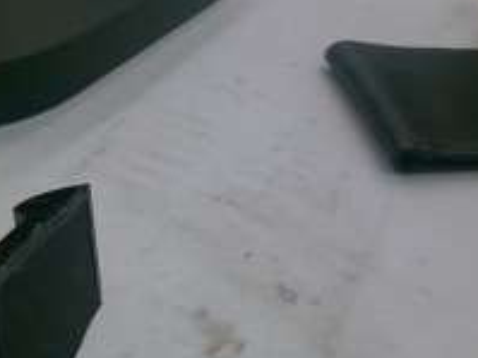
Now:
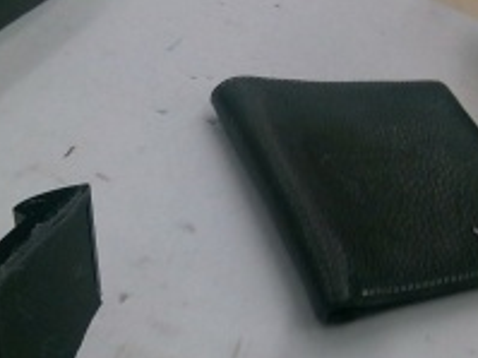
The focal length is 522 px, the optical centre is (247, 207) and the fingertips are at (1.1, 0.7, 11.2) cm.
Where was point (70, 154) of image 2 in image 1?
[241, 82]
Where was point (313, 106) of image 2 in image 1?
[392, 56]
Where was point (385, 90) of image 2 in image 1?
[443, 50]
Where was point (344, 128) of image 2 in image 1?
[412, 68]
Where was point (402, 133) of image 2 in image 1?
[460, 79]
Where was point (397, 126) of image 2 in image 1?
[456, 75]
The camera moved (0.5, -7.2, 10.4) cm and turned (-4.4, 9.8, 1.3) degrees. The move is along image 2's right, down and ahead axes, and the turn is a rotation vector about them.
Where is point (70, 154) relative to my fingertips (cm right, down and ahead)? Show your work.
In image 1: (241, 82)
Lens distortion: small
With the camera's turn undone = (241, 82) rotated by (4.4, -9.8, -1.3) degrees = (146, 37)
Disparity in y = 37 - 154 = -117 px
Pixels from centre = 37 - 207 = -170 px
Depth = (focal length · move down - pixels from centre · move ahead) / disparity = (522 · (-7.2) - (-170) · 10.4) / (-117) = (-3758.4 - (-1768)) / (-117) = -1990.4 / (-117) = 17.0 cm
Right of the camera = (x - centre x) · depth / focal length = (70 - 247) · 17.0 / 522 = -5.8 cm
Down from the camera = (y - centre y) · depth / focal length = (154 - 207) · 17.0 / 522 = -1.7 cm
Offset = (right, down, depth) - fingertips = (-5.8, -1.7, 17.0) - (1.1, 0.7, 11.2) = (-6.9, -2.4, 5.8) cm
Would closing now pinch that exact spot? no
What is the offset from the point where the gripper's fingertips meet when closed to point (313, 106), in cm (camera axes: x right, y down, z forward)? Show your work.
In image 1: (392, 56)
Lens distortion: small
With the camera's turn undone = (392, 56) rotated by (4.4, -9.8, -1.3) degrees = (298, 15)
Disparity in y = 15 - 106 = -91 px
Pixels from centre = 15 - 207 = -192 px
Depth = (focal length · move down - pixels from centre · move ahead) / disparity = (522 · (-7.2) - (-192) · 10.4) / (-91) = (-3758.4 - (-1996.8)) / (-91) = -1761.6 / (-91) = 19.4 cm
Right of the camera = (x - centre x) · depth / focal length = (313 - 247) · 19.4 / 522 = 2.5 cm
Down from the camera = (y - centre y) · depth / focal length = (106 - 207) · 19.4 / 522 = -3.8 cm
Offset = (right, down, depth) - fingertips = (2.5, -3.8, 19.4) - (1.1, 0.7, 11.2) = (1.4, -4.5, 8.2) cm
Would closing now pinch that exact spot? no
